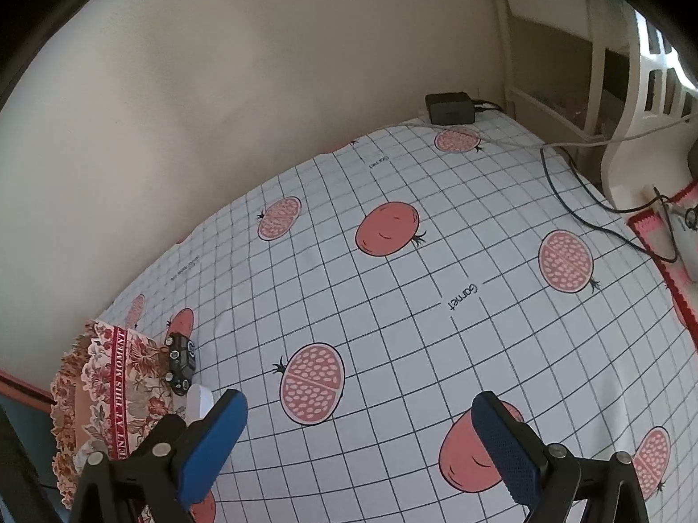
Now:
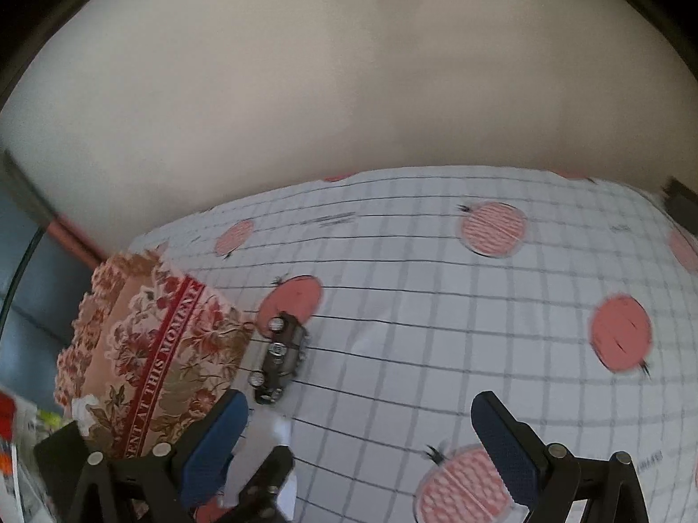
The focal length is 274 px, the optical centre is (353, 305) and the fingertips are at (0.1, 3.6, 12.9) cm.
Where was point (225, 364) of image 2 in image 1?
[160, 378]
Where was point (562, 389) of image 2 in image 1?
[344, 287]
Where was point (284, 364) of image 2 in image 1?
[181, 361]
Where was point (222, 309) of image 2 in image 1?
[143, 341]
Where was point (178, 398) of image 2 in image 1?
[139, 406]
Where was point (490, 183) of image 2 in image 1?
[276, 189]
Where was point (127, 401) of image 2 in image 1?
[107, 415]
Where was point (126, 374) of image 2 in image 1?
[101, 396]
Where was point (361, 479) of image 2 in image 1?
[248, 407]
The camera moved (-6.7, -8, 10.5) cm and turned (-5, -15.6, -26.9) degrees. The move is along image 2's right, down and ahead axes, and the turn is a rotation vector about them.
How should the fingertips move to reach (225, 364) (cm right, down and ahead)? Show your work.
Same point in image 1: (160, 378)
Lens distortion: too large to triangulate
Depth ≈ 21.1 cm
Right of the camera ≈ -10.9 cm
Down from the camera ≈ 5.0 cm
Offset = (right, down, depth) - fingertips = (-10.9, 5.0, 21.1) - (0.1, 3.6, 12.9) = (-11.0, 1.4, 8.2) cm
Would closing now pinch that exact spot? no
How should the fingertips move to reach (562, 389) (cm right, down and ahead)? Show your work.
Same point in image 1: (344, 287)
Lens distortion: too large to triangulate
Depth ≈ 13.6 cm
Right of the camera ≈ 13.9 cm
Down from the camera ≈ 5.6 cm
Offset = (right, down, depth) - fingertips = (13.9, 5.6, 13.6) - (0.1, 3.6, 12.9) = (13.8, 2.0, 0.7) cm
Would closing now pinch that exact spot? no
